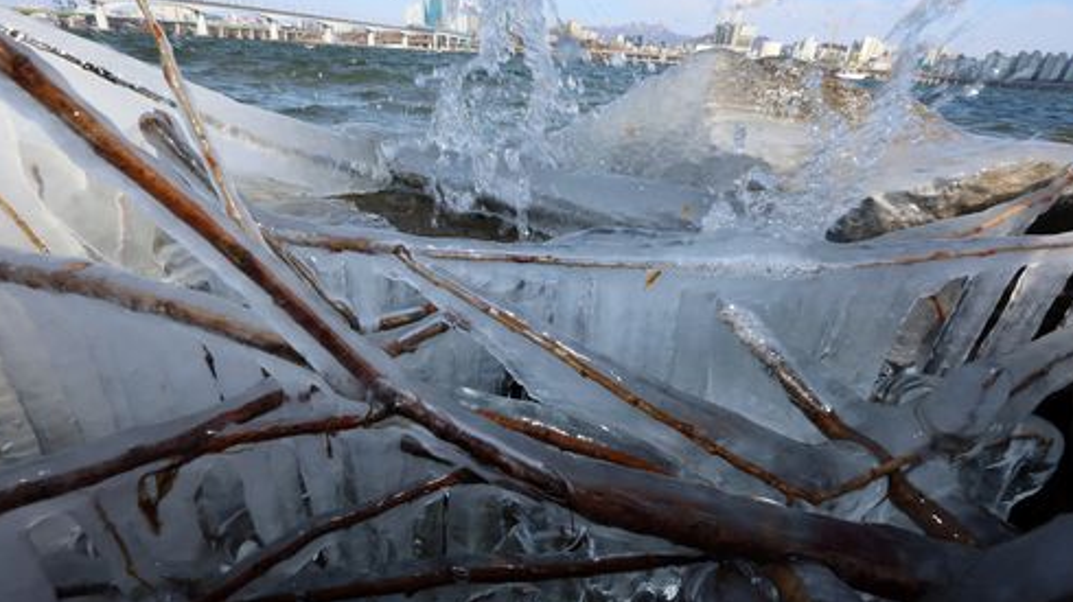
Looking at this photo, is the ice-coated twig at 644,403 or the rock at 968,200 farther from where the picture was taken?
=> The farther one is the rock.
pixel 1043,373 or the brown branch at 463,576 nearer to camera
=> It looks like the brown branch at 463,576 is nearer.
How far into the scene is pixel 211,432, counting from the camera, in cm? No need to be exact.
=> It's about 37 cm away.
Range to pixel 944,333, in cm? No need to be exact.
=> The depth is 76 cm.
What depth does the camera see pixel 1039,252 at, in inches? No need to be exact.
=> 26 in from the camera.
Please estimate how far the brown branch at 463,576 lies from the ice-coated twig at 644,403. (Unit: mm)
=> Straight line: 166 mm.
